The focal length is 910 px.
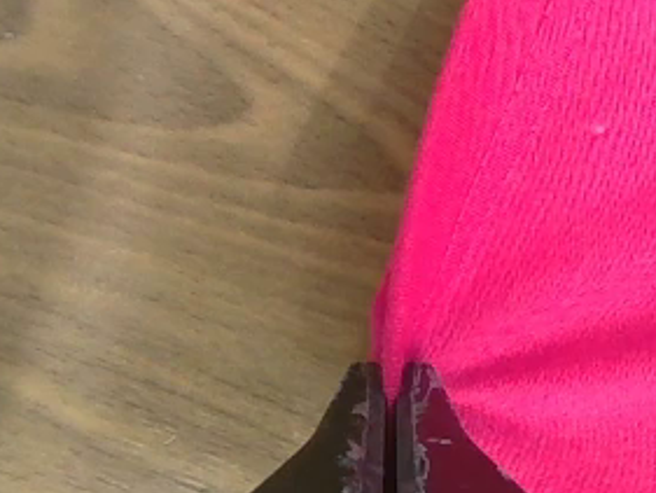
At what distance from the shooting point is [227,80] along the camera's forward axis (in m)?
0.146

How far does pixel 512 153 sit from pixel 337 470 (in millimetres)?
67

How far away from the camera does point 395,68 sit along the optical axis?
0.478ft

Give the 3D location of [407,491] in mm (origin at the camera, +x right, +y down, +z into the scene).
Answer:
(8, 25, 92)

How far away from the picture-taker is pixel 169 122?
0.147 m

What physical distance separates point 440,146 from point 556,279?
0.093 feet

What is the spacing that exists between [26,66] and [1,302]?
38 mm

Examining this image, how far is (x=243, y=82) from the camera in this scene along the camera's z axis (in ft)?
0.479

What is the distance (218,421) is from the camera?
0.155 m

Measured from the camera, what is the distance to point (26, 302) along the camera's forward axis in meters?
0.152

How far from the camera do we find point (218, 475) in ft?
0.514

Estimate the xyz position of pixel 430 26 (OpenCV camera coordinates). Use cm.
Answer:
(1.6, -3.5, 14.5)

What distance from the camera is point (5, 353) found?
15.3cm

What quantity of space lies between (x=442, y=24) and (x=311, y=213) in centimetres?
3.7

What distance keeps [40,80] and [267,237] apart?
0.042m

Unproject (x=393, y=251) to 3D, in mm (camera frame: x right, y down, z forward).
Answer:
(11, 0, 150)

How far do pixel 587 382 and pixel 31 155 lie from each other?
0.096m

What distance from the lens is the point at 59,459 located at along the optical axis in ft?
0.512
